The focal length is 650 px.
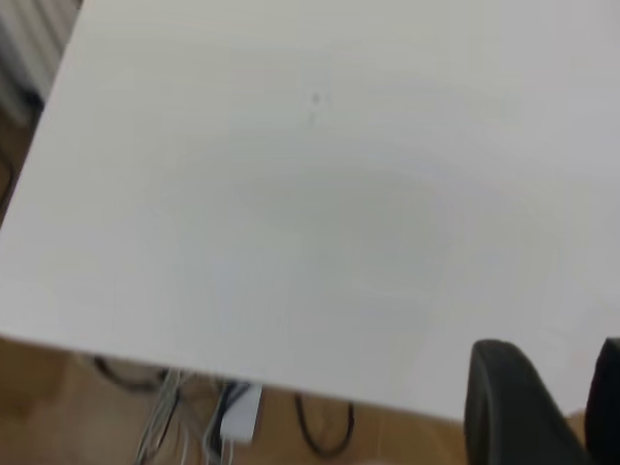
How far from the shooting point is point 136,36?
0.57 meters

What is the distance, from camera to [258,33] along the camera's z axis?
0.57 m

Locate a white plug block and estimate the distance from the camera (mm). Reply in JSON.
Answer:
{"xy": [237, 418], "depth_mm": 1200}

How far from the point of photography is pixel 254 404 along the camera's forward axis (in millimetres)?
1224

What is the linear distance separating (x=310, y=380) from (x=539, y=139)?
0.26 m

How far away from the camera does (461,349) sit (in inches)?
18.40

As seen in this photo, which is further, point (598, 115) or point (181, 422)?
point (181, 422)

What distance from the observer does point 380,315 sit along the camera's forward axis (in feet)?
1.57

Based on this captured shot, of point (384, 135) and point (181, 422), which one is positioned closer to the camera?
point (384, 135)

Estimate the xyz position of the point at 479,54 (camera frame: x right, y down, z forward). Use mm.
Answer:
(142, -149, 553)

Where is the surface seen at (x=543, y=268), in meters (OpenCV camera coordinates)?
(0.173, 0.027, 0.487)

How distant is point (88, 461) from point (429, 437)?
62.0cm

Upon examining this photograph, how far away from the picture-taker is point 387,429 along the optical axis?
122.1cm

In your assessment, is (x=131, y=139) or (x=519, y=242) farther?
(x=131, y=139)

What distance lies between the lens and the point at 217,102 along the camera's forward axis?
1.789ft

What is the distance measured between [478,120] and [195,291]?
0.864ft

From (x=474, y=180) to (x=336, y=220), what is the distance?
11.3 centimetres

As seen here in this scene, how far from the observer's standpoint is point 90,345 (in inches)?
18.80
